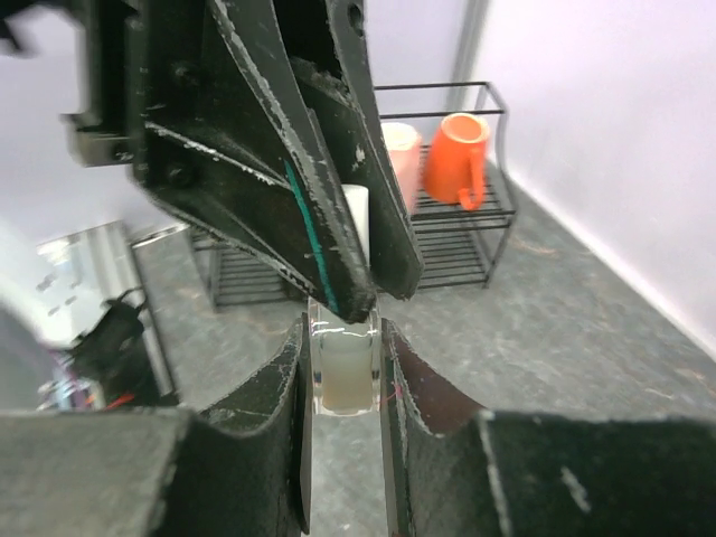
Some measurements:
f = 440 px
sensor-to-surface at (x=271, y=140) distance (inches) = 4.6
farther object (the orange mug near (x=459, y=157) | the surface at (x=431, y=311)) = surface at (x=431, y=311)
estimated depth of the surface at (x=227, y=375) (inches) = 23.5
